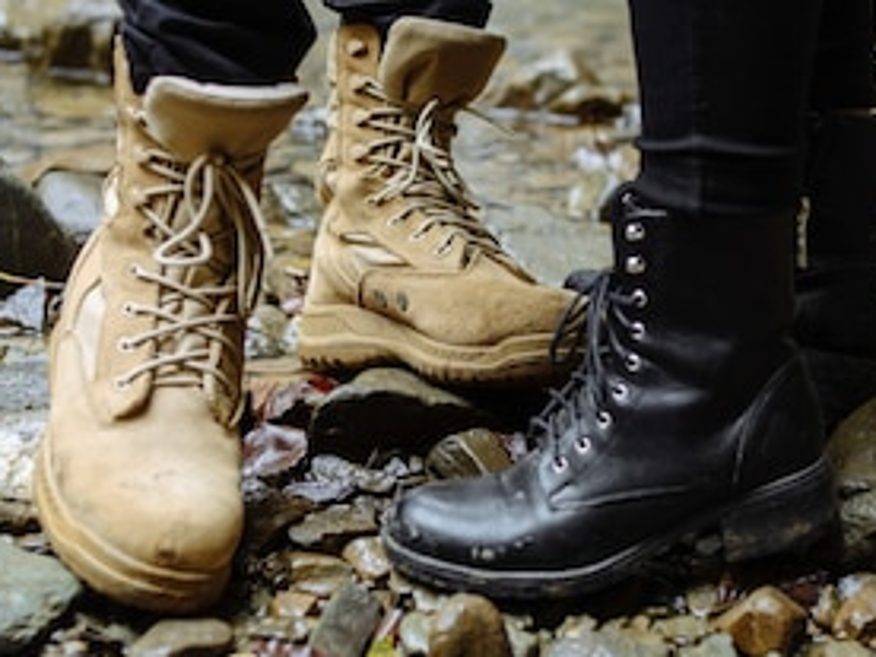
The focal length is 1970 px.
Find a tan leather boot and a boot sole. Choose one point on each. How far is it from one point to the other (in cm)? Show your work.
Tan leather boot: pixel (160, 347), depth ≈ 121.5 cm
Boot sole: pixel (706, 534), depth ≈ 118.3 cm
Gap in the image plane ≈ 35.3 cm
Depth gap = 121.5 − 118.3 = 3.2 cm
Distance = √(gap in the image plane² + depth gap²) = √(35.3² + 3.2²) = 35.4 cm
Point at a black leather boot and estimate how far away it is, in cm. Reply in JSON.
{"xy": [649, 430], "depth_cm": 112.8}
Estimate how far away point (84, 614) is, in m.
1.121
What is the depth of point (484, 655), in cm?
108.5
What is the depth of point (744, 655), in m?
1.120
